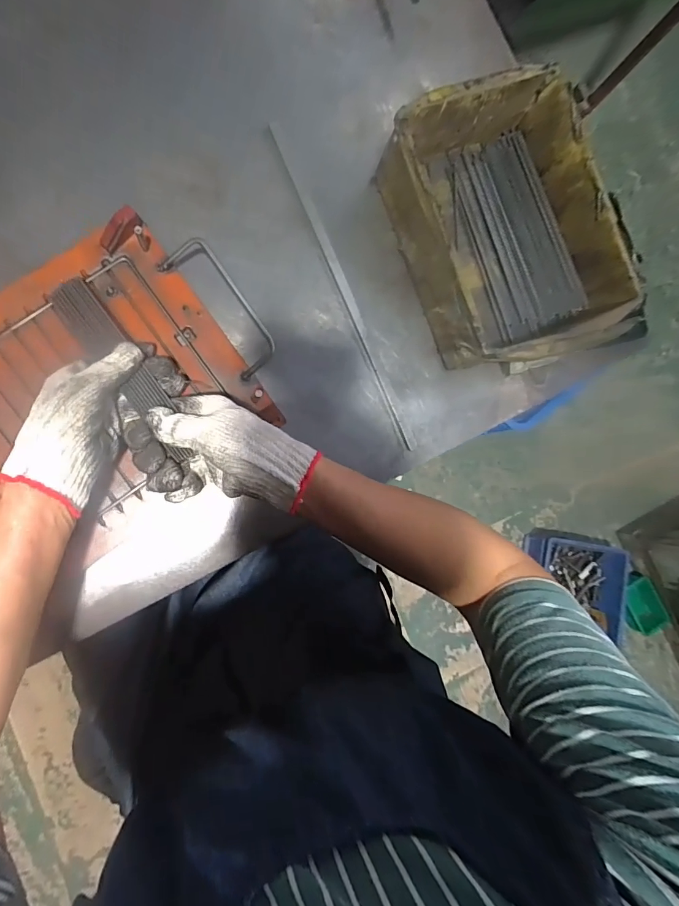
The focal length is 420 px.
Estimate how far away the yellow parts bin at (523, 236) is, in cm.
42.2
